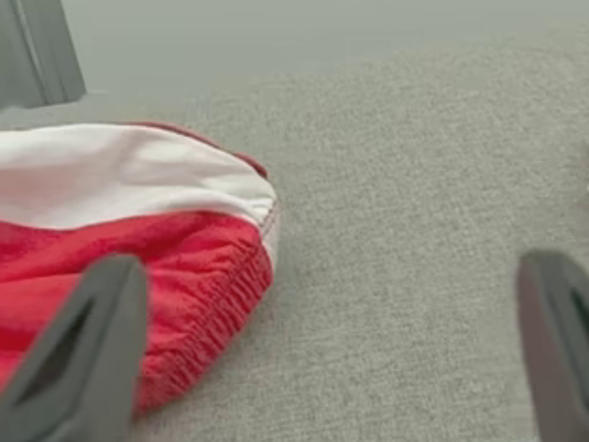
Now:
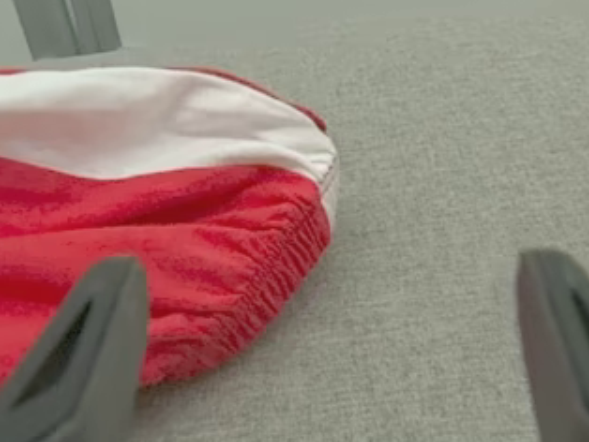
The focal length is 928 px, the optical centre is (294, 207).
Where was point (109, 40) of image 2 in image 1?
[75, 89]
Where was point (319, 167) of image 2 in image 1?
[260, 211]
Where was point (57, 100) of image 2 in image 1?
[12, 158]
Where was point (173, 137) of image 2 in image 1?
[123, 187]
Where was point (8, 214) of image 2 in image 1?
out of view
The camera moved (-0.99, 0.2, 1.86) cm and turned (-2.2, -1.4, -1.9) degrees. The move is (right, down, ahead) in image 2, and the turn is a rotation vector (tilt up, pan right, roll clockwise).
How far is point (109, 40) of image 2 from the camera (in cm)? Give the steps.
Match in image 1: (75, 89)
Lens distortion: small
Corrected for the turn = (75, 89) rotated by (2.2, 1.4, 1.9) degrees = (102, 46)
Shift in x = 102 - 109 = -7 px, too small to triangulate
Depth ≈ 75.2 cm
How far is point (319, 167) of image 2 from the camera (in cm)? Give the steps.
Match in image 1: (260, 211)
Lens distortion: small
Corrected for the turn = (260, 211) rotated by (2.2, 1.4, 1.9) degrees = (283, 175)
Shift in x = 283 - 319 = -36 px
Pixels from centre = 283 - 294 = -11 px
Depth = (focal length * move right - pixels from centre * move ahead) / shift = (928 * (-0.99) - (-11) * 1.86) / (-36) = (-918.72 - (-20.46)) / (-36) = -898.26 / (-36) = 25.0 cm
